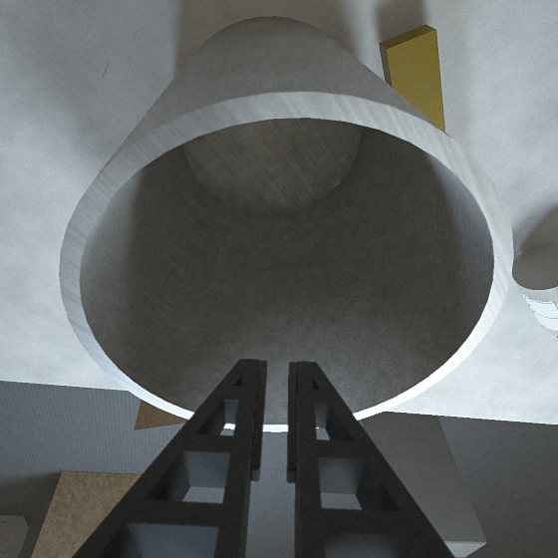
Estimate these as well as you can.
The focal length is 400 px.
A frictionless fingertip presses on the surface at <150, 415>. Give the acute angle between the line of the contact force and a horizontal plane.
0 deg
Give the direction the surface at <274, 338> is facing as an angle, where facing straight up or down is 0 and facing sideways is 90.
88 deg
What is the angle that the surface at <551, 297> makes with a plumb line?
67 deg
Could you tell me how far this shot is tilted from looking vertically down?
40 deg
